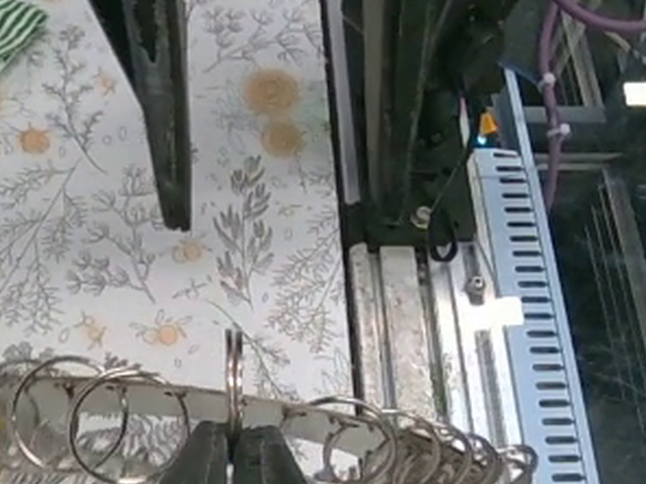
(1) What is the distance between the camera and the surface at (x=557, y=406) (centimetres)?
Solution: About 50.1 cm
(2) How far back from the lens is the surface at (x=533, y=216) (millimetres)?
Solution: About 568 mm
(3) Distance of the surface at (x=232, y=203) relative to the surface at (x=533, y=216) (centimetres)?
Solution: About 19.5 cm
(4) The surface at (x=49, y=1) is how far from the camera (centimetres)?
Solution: About 62.0 cm
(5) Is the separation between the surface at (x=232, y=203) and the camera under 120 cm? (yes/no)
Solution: Yes
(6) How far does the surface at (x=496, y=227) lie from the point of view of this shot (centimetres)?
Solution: About 56.1 cm
